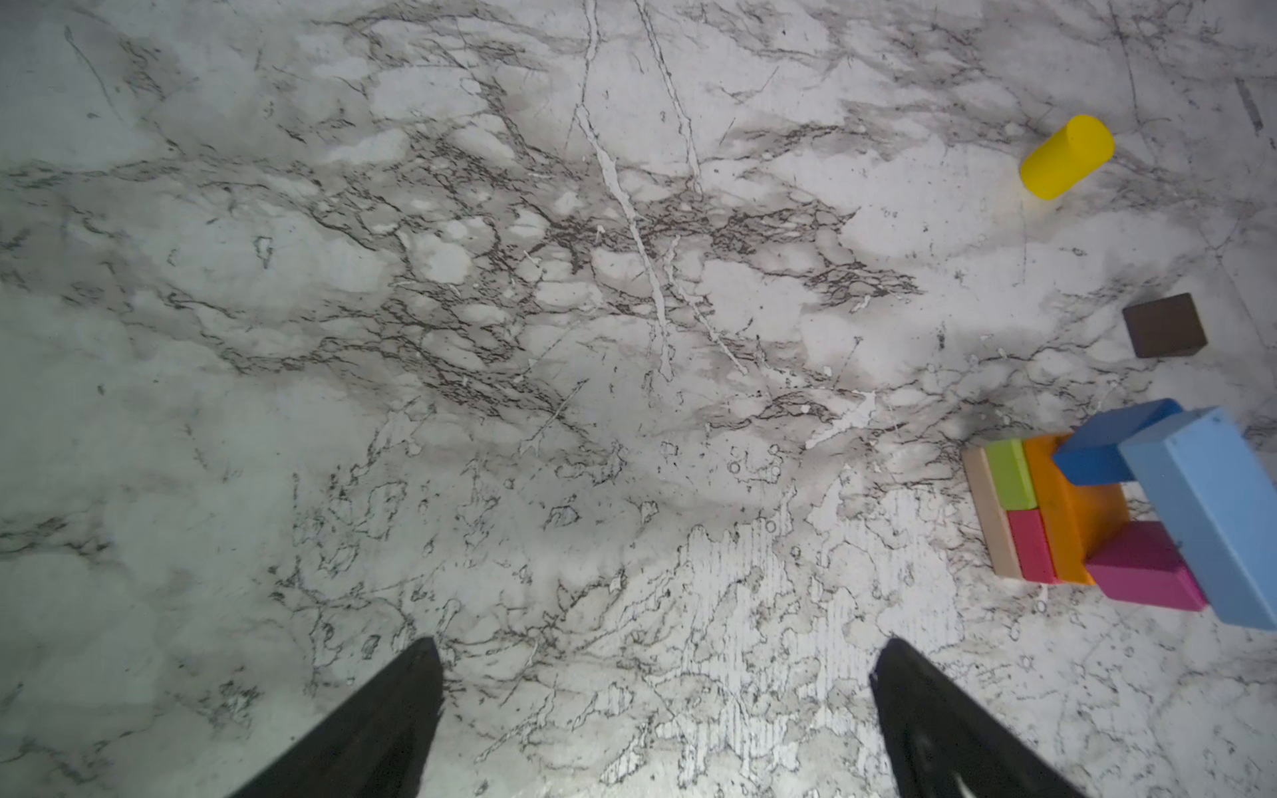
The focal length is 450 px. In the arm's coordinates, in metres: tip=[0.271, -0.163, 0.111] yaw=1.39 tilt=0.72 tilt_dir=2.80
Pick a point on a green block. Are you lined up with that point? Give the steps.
Green block: pixel (1008, 463)
Where the gripper would land, going straight down: (620, 594)
Gap right in the image ≈ 0.176 m
Gap up in the image ≈ 0.053 m
Image right, in the arm's axes = (cos(yaw), sin(yaw)) = (cos(1.39), sin(1.39)) = (0.180, 0.984)
Image up, in the arm's axes = (-sin(yaw), cos(yaw)) = (-0.984, 0.180)
Move = gap right * image right + gap up * image up = 0.176 * (0.180, 0.984) + 0.053 * (-0.984, 0.180) = (-0.020, 0.183) m
Goal = tip + move = (0.271, -0.163) + (-0.020, 0.183) = (0.251, 0.020) m
Length of the move = sqrt((-0.020)^2 + 0.183^2) = 0.184 m
Lined up (within 0.02 m)? 0.184 >= 0.02, so no
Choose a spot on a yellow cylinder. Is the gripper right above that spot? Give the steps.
Yellow cylinder: pixel (1079, 147)
Where the gripper would land, going straight down: (620, 594)
Gap right in the image ≈ 0.251 m
Gap up in the image ≈ 0.218 m
Image right, in the arm's axes = (cos(yaw), sin(yaw)) = (cos(1.39), sin(1.39)) = (0.180, 0.984)
Image up, in the arm's axes = (-sin(yaw), cos(yaw)) = (-0.984, 0.180)
Move = gap right * image right + gap up * image up = 0.251 * (0.180, 0.984) + 0.218 * (-0.984, 0.180) = (-0.169, 0.286) m
Goal = tip + move = (0.271, -0.163) + (-0.169, 0.286) = (0.102, 0.123) m
Length of the move = sqrt((-0.169)^2 + 0.286^2) = 0.332 m
Lined up (within 0.02 m)? 0.332 >= 0.02, so no
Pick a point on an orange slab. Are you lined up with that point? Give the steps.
Orange slab: pixel (1084, 513)
Where the gripper would land, going straight down: (620, 594)
Gap right in the image ≈ 0.188 m
Gap up in the image ≈ 0.030 m
Image right, in the arm's axes = (cos(yaw), sin(yaw)) = (cos(1.39), sin(1.39)) = (0.180, 0.984)
Image up, in the arm's axes = (-sin(yaw), cos(yaw)) = (-0.984, 0.180)
Move = gap right * image right + gap up * image up = 0.188 * (0.180, 0.984) + 0.030 * (-0.984, 0.180) = (0.004, 0.190) m
Goal = tip + move = (0.271, -0.163) + (0.004, 0.190) = (0.275, 0.027) m
Length of the move = sqrt(0.004^2 + 0.190^2) = 0.190 m
Lined up (within 0.02 m)? 0.190 >= 0.02, so no
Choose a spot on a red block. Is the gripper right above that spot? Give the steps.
Red block: pixel (1026, 519)
Where the gripper would land, going straight down: (620, 594)
Gap right in the image ≈ 0.181 m
Gap up in the image ≈ 0.029 m
Image right, in the arm's axes = (cos(yaw), sin(yaw)) = (cos(1.39), sin(1.39)) = (0.180, 0.984)
Image up, in the arm's axes = (-sin(yaw), cos(yaw)) = (-0.984, 0.180)
Move = gap right * image right + gap up * image up = 0.181 * (0.180, 0.984) + 0.029 * (-0.984, 0.180) = (0.004, 0.183) m
Goal = tip + move = (0.271, -0.163) + (0.004, 0.183) = (0.275, 0.020) m
Length of the move = sqrt(0.004^2 + 0.183^2) = 0.183 m
Lined up (within 0.02 m)? 0.183 >= 0.02, so no
